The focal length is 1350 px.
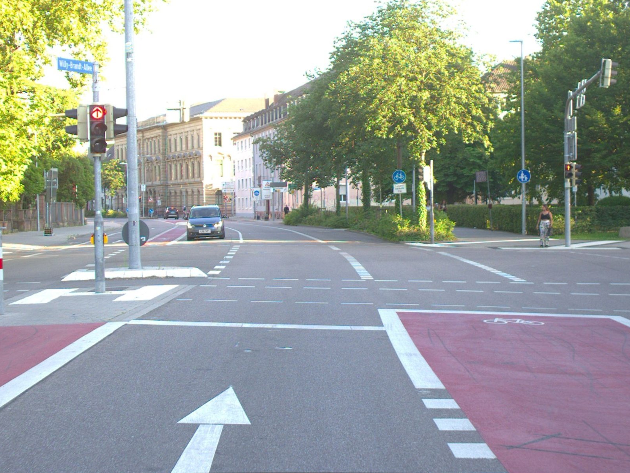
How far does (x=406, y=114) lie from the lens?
57.4 m

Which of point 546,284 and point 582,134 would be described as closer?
point 546,284

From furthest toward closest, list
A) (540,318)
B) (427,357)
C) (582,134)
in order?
(582,134), (540,318), (427,357)

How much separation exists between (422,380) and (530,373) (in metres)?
1.30

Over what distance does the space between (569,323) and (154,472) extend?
11611mm

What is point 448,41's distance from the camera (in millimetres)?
57387

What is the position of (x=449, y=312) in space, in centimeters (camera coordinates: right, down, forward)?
(194, 109, 1954)

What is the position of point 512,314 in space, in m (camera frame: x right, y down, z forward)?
(2.89, 1.12, 19.72)

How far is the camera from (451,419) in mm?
9763

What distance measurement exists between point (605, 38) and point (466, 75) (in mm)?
9209

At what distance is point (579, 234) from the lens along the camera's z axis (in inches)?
1952

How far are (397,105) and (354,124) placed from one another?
12.6 meters

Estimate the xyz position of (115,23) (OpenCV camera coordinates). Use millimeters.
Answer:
(-7625, -8074, 51393)

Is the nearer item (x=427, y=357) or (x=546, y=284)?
(x=427, y=357)

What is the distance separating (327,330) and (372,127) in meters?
42.3

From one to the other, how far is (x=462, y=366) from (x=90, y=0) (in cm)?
3984

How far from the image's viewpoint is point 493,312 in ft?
64.6

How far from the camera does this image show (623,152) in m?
60.3

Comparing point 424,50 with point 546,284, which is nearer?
point 546,284

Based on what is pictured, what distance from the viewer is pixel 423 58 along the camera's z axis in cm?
5290

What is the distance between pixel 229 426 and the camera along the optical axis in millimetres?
9372

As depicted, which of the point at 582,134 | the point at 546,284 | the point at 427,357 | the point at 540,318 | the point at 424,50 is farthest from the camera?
the point at 424,50

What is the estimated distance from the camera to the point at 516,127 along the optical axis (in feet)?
223
